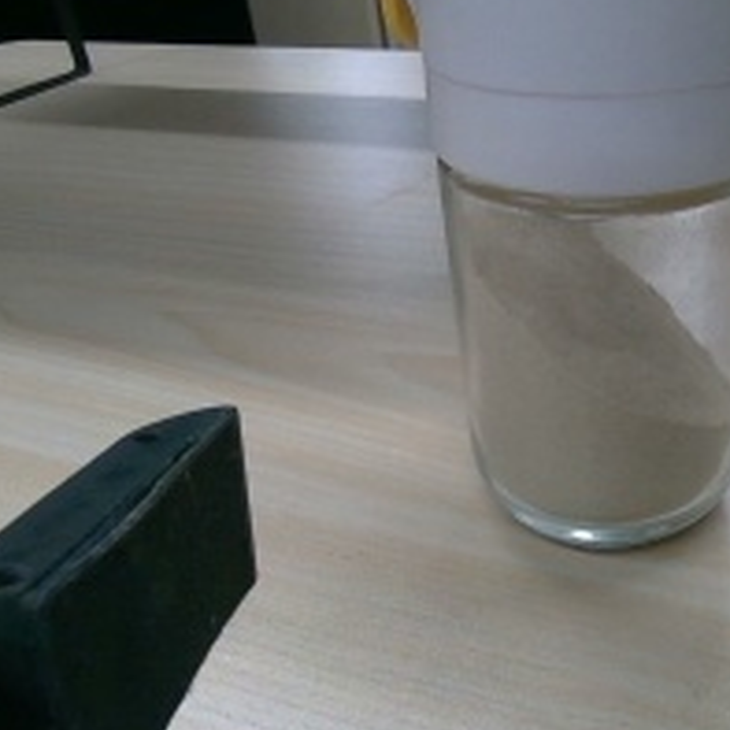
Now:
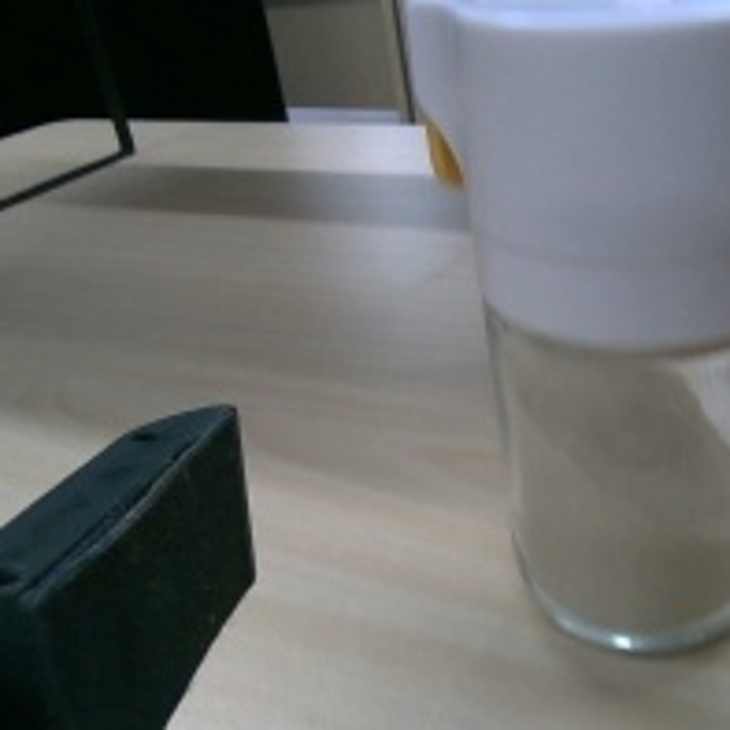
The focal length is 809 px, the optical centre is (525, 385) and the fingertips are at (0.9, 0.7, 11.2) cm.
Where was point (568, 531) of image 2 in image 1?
[526, 412]
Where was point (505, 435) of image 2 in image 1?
[462, 314]
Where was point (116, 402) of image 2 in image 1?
[63, 311]
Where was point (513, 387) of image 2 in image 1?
[469, 253]
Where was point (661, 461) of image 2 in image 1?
[625, 329]
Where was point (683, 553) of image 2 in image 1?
[646, 437]
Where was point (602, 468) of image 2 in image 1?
[561, 338]
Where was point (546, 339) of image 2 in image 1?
[503, 192]
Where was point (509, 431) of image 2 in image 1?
[465, 306]
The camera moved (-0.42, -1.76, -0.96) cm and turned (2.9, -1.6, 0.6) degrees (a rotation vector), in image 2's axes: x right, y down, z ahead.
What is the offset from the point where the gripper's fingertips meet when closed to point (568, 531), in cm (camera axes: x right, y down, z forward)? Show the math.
Same point in image 1: (526, 412)
Lens distortion: small
With the camera's turn undone = (526, 412) rotated by (-2.9, 1.6, -0.6) degrees = (549, 453)
Parallax in y = 453 − 531 = -78 px
Pixels from centre = 453 − 385 = 68 px
Depth = (focal length × move down − pixels from centre × move ahead) / parallax = (809 × (-1.76) − 68 × (-0.96)) / (-78) = (-1423.84 − (-65.28)) / (-78) = -1358.56 / (-78) = 17.4 cm
Right of the camera = (x − centre x) × depth / focal length = (568 − 525) × 17.4 / 809 = 0.9 cm
Down from the camera = (y − centre y) × depth / focal length = (531 − 385) × 17.4 / 809 = 3.1 cm
Offset = (right, down, depth) − fingertips = (0.9, 3.1, 17.4) − (0.9, 0.7, 11.2) = (0.0, 2.4, 6.2) cm
Between the fingers? no
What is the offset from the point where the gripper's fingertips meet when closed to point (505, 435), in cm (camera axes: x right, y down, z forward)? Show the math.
Same point in image 1: (462, 314)
Lens distortion: small
With the camera's turn undone = (462, 314) rotated by (-2.9, 1.6, -0.6) degrees = (484, 356)
Parallax in y = 356 − 435 = -79 px
Pixels from centre = 356 − 385 = -29 px
Depth = (focal length × move down − pixels from centre × move ahead) / parallax = (809 × (-1.76) − (-29) × (-0.96)) / (-79) = (-1423.84 − 27.84) / (-79) = -1451.68 / (-79) = 18.4 cm
Right of the camera = (x − centre x) × depth / focal length = (505 − 525) × 18.4 / 809 = -0.5 cm
Down from the camera = (y − centre y) × depth / focal length = (435 − 385) × 18.4 / 809 = 1.1 cm
Offset = (right, down, depth) − fingertips = (-0.5, 1.1, 18.4) − (0.9, 0.7, 11.2) = (-1.4, 0.4, 7.2) cm
Between the fingers? no
